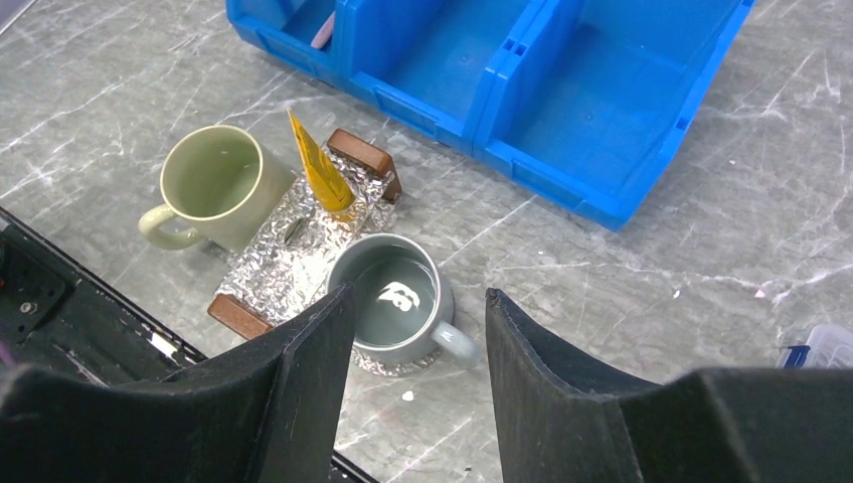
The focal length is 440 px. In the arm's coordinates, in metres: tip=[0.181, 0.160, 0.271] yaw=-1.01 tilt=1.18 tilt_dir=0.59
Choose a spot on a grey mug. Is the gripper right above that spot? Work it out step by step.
Grey mug: pixel (392, 286)
Spot straight below the gripper: (449, 340)
Error right in the image ~ -0.059 m
Error up in the image ~ 0.058 m
Image right, in the arm's axes = (cos(yaw), sin(yaw)) = (cos(-1.01), sin(-1.01)) = (0.532, -0.847)
Image up, in the arm's axes = (-sin(yaw), cos(yaw)) = (0.847, 0.532)
Move = error right * image right + error up * image up = -0.059 * (0.532, -0.847) + 0.058 * (0.847, 0.532) = (0.018, 0.081) m
Target = tip + move = (0.181, 0.160) + (0.018, 0.081) = (0.199, 0.241) m
Distance to move = sqrt(0.018**2 + 0.081**2) = 0.083 m
Lined up (within 0.02 m)? 0.083 >= 0.02, so no
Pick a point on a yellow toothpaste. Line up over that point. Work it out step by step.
Yellow toothpaste: pixel (322, 171)
Spot straight below the gripper: (449, 340)
Error right in the image ~ -0.090 m
Error up in the image ~ 0.119 m
Image right, in the arm's axes = (cos(yaw), sin(yaw)) = (cos(-1.01), sin(-1.01)) = (0.532, -0.847)
Image up, in the arm's axes = (-sin(yaw), cos(yaw)) = (0.847, 0.532)
Move = error right * image right + error up * image up = -0.090 * (0.532, -0.847) + 0.119 * (0.847, 0.532) = (0.053, 0.140) m
Target = tip + move = (0.181, 0.160) + (0.053, 0.140) = (0.234, 0.300) m
Distance to move = sqrt(0.053**2 + 0.140**2) = 0.150 m
Lined up before moving (within 0.02 m)? 0.150 >= 0.02, so no
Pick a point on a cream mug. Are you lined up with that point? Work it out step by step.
Cream mug: pixel (216, 176)
Spot straight below the gripper: (449, 340)
Error right in the image ~ -0.231 m
Error up in the image ~ 0.164 m
Image right, in the arm's axes = (cos(yaw), sin(yaw)) = (cos(-1.01), sin(-1.01)) = (0.532, -0.847)
Image up, in the arm's axes = (-sin(yaw), cos(yaw)) = (0.847, 0.532)
Move = error right * image right + error up * image up = -0.231 * (0.532, -0.847) + 0.164 * (0.847, 0.532) = (0.016, 0.283) m
Target = tip + move = (0.181, 0.160) + (0.016, 0.283) = (0.197, 0.443) m
Distance to move = sqrt(0.016**2 + 0.283**2) = 0.283 m
Lined up (within 0.02 m)? 0.283 >= 0.02, so no
